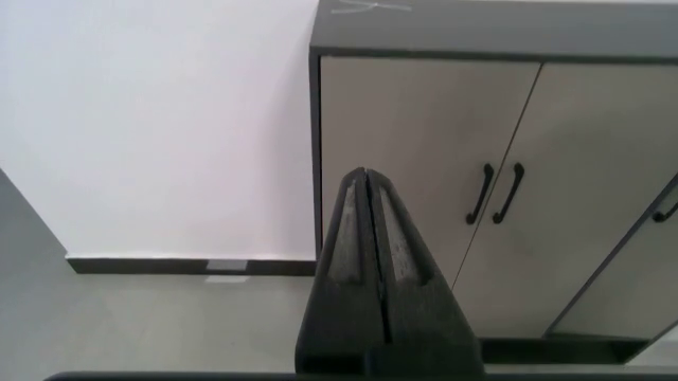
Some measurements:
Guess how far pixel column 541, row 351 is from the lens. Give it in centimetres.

53.3

